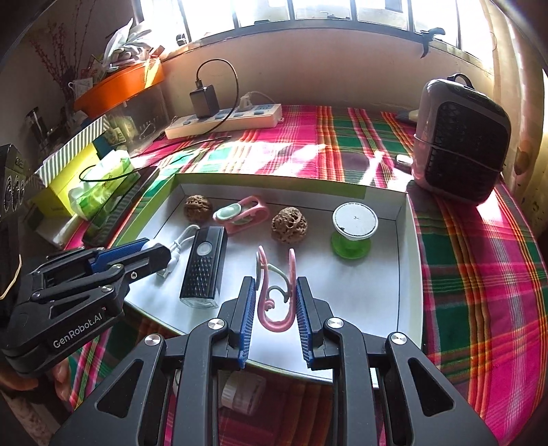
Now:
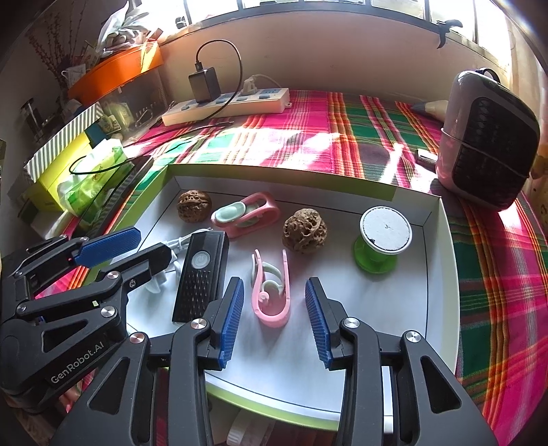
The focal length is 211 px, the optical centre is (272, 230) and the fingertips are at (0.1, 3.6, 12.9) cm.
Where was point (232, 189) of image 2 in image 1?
[230, 194]
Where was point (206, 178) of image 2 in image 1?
[208, 186]
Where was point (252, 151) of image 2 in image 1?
[247, 162]
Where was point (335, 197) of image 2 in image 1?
[317, 199]
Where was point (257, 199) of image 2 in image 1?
[250, 201]
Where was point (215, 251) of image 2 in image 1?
[216, 242]
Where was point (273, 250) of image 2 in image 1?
[263, 243]
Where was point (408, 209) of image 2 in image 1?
[379, 206]
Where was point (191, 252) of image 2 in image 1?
[197, 243]
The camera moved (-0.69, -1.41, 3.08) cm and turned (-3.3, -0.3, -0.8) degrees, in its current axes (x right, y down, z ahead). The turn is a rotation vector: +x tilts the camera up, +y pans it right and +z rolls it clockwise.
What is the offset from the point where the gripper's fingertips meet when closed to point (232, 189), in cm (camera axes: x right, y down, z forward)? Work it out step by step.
Match in image 1: (230, 194)
Lens distortion: small
Without the rotation = (230, 194) rotated by (3.3, 0.3, 0.8) degrees = (231, 181)
Parallax in y = 181 - 189 = -8 px, too small to triangulate
Depth ≈ 18.0 cm
Right of the camera = (x - centre x) * depth / focal length = (232 - 272) * 18.0 / 211 = -3.4 cm
Down from the camera = (y - centre y) * depth / focal length = (189 - 230) * 18.0 / 211 = -3.5 cm
Offset = (right, down, depth) - fingertips = (-3.4, -3.5, 18.0) - (0.1, 3.6, 12.9) = (-3.5, -7.1, 5.1) cm
Would the fingertips close on that exact spot? no
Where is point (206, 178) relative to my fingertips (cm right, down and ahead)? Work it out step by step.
Match in image 1: (208, 186)
Lens distortion: small
Without the rotation = (208, 186) rotated by (3.3, 0.3, 0.8) degrees = (209, 172)
Parallax in y = 172 - 178 = -6 px, too small to triangulate
Depth ≈ 18.1 cm
Right of the camera ≈ -6.0 cm
Down from the camera ≈ -4.6 cm
Offset = (right, down, depth) - fingertips = (-6.0, -4.6, 18.1) - (0.1, 3.6, 12.9) = (-6.1, -8.2, 5.2) cm
Would the fingertips close on that exact spot? no
